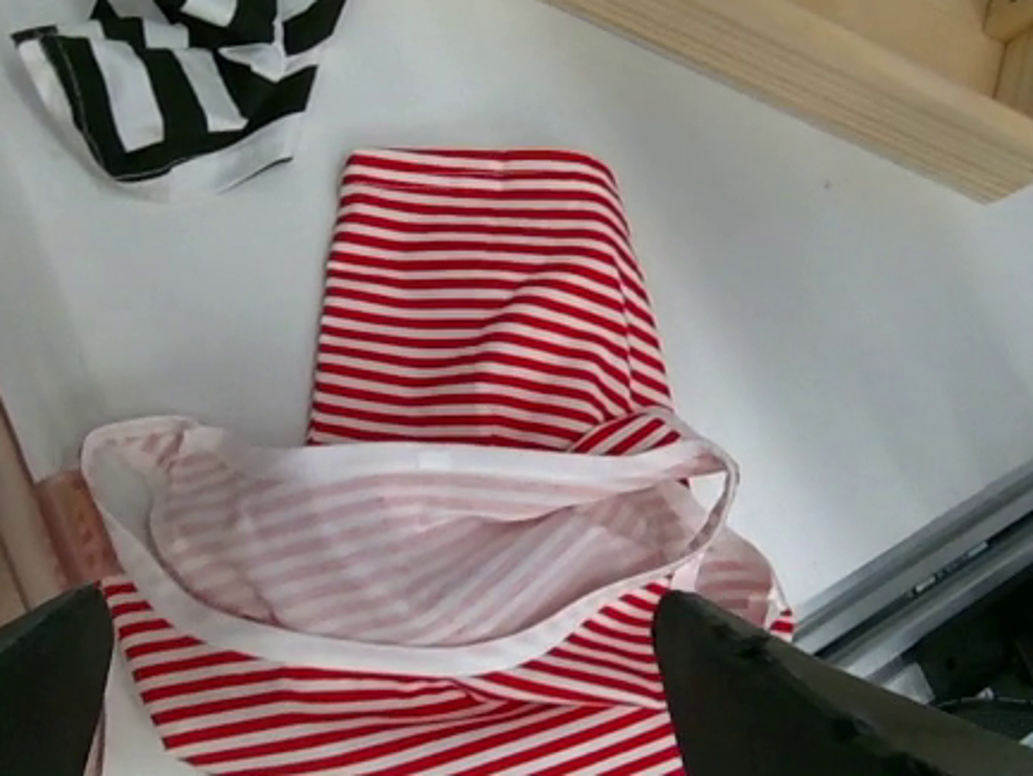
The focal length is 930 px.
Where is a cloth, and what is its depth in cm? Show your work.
Pixel: (184, 84)
Endpoints: (20, 56), (320, 56)
Size in pixels = 320 - 20 = 300 px
Physical size: about 13.4 cm
Distance = focal length * physical size / size in pixels = 930 * 13.4 / 300 = 41.5 cm
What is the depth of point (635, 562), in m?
0.40
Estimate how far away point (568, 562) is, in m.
0.39
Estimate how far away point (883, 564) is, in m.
0.48
